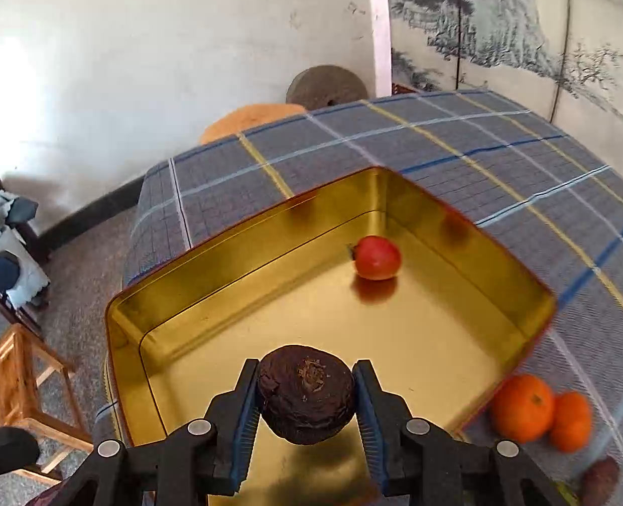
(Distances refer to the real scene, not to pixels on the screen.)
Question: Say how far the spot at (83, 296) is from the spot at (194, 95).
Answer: 109.9 centimetres.

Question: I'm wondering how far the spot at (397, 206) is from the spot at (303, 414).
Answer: 19.1 centimetres.

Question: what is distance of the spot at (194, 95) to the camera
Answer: 132.2 centimetres.

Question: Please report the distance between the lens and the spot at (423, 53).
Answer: 123.0 centimetres.

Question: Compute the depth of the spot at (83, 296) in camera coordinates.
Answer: 113.2 centimetres.

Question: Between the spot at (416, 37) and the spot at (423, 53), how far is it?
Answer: 9.8 centimetres.

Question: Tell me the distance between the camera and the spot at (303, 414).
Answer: 9.6 centimetres.

